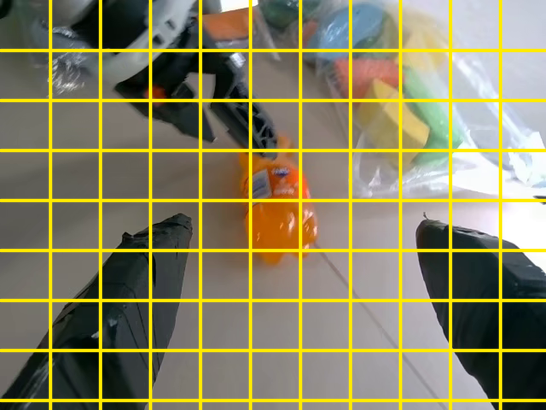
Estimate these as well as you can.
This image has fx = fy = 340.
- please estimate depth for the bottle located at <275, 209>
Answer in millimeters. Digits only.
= 272
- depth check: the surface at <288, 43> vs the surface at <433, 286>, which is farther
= surface at <288, 43>
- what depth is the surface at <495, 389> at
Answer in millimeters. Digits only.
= 67
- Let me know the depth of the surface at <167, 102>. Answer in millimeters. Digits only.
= 215
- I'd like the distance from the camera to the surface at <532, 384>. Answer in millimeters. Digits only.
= 62
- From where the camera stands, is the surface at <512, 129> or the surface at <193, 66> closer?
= surface at <193, 66>
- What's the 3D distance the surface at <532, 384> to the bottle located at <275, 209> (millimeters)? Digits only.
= 216
